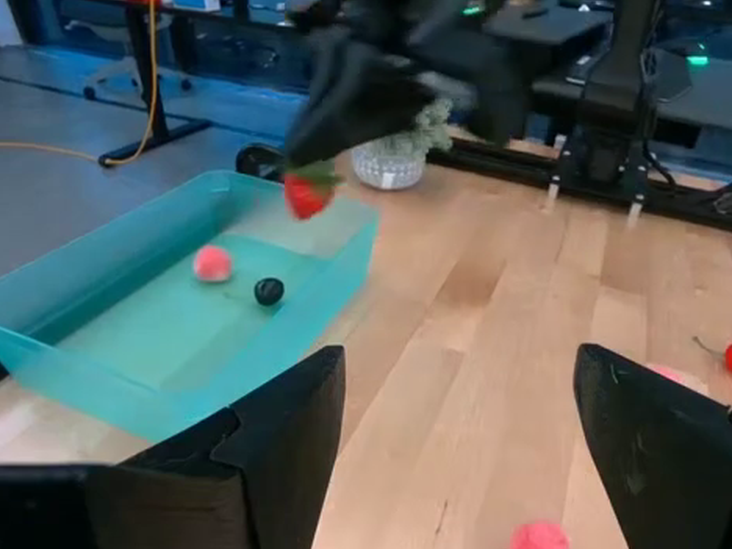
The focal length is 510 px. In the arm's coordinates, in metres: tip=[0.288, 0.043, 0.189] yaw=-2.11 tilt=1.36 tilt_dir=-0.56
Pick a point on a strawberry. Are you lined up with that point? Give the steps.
Strawberry: pixel (310, 180)
Where the gripper would land if lowered vertically: below the picture
Error right in the picture ≈ -0.069 m
Error up in the picture ≈ 0.209 m
Picture right, in the arm's axes = (cos(yaw), sin(yaw)) = (cos(-2.11), sin(-2.11)) = (-0.513, -0.858)
Picture up, in the arm's axes = (-sin(yaw), cos(yaw)) = (0.858, -0.513)
Move = error right · picture right + error up · picture up = -0.069 · (-0.513, -0.858) + 0.209 · (0.858, -0.513) = (0.215, -0.048) m
Target = tip + move = (0.288, 0.043) + (0.215, -0.048) = (0.503, -0.005) m
Length of the move = √(0.215² + (-0.048)²) = 0.220 m
Lined up (within 0.02 m)? 0.220 ≥ 0.02, so no
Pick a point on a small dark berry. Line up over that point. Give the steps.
Small dark berry: pixel (269, 288)
Where the gripper would land if lowered vertically: below the picture
Error right in the picture ≈ -0.116 m
Error up in the picture ≈ 0.278 m
Picture right, in the arm's axes = (cos(yaw), sin(yaw)) = (cos(-2.11), sin(-2.11)) = (-0.513, -0.858)
Picture up, in the arm's axes = (-sin(yaw), cos(yaw)) = (0.858, -0.513)
Move = error right · picture right + error up · picture up = -0.116 · (-0.513, -0.858) + 0.278 · (0.858, -0.513) = (0.298, -0.043) m
Target = tip + move = (0.288, 0.043) + (0.298, -0.043) = (0.586, 0.000) m
Length of the move = √(0.298² + (-0.043)²) = 0.301 m
Already lined up (within 0.02 m)? 0.301 ≥ 0.02, so no
